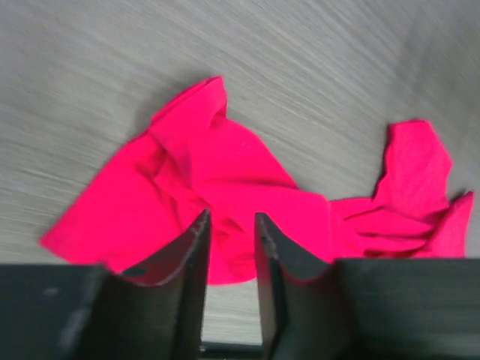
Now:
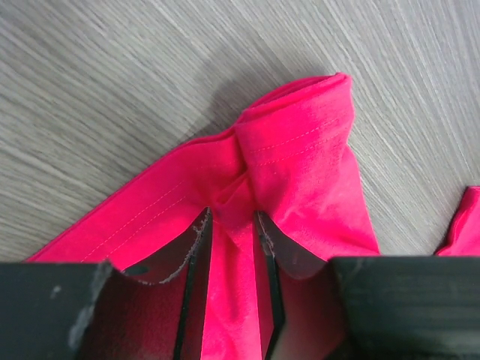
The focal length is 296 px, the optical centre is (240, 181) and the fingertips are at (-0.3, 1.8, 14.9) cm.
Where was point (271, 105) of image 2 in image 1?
[165, 110]
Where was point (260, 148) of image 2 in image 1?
[170, 138]
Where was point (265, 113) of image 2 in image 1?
[163, 116]
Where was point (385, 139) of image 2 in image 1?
[283, 106]
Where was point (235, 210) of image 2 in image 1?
[167, 177]
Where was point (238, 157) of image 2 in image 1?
[158, 146]
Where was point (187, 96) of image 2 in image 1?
[116, 117]
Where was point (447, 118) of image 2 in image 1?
[341, 77]
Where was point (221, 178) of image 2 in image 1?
[152, 161]
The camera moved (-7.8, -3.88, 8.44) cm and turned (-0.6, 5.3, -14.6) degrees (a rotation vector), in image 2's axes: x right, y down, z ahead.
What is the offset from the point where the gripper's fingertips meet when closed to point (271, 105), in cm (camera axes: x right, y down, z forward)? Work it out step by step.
In image 1: (165, 110)
Lens distortion: small
Corrected for the turn = (165, 110) rotated by (0.6, -5.3, 14.6) degrees = (157, 84)
Shift in x = 157 − 271 = -114 px
Pixels from centre = 157 − 240 = -83 px
Depth = (focal length × move right − pixels from centre × move ahead) / shift = (296 × (-7.8) − (-83) × 8.44) / (-114) = (-2308.8 − (-700.52)) / (-114) = -1608.28 / (-114) = 14.1 cm
Right of the camera = (x − centre x) × depth / focal length = (271 − 240) × 14.1 / 296 = 1.5 cm
Down from the camera = (y − centre y) × depth / focal length = (105 − 181) × 14.1 / 296 = -3.6 cm
Offset = (right, down, depth) − fingertips = (1.5, -3.6, 14.1) − (-0.3, 1.8, 14.9) = (1.8, -5.4, -0.8) cm
Between the fingers? no
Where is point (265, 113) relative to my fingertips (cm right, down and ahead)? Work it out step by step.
In image 1: (163, 116)
Lens distortion: small
Corrected for the turn = (163, 116) rotated by (0.6, -5.3, 14.6) degrees = (153, 90)
Shift in x = 153 − 265 = -112 px
Pixels from centre = 153 − 240 = -87 px
Depth = (focal length × move right − pixels from centre × move ahead) / shift = (296 × (-7.8) − (-87) × 8.44) / (-112) = (-2308.8 − (-734.28)) / (-112) = -1574.52 / (-112) = 14.1 cm
Right of the camera = (x − centre x) × depth / focal length = (265 − 240) × 14.1 / 296 = 1.2 cm
Down from the camera = (y − centre y) × depth / focal length = (113 − 181) × 14.1 / 296 = -3.2 cm
Offset = (right, down, depth) − fingertips = (1.2, -3.2, 14.1) − (-0.3, 1.8, 14.9) = (1.5, -5.0, -0.8) cm
Between the fingers? no
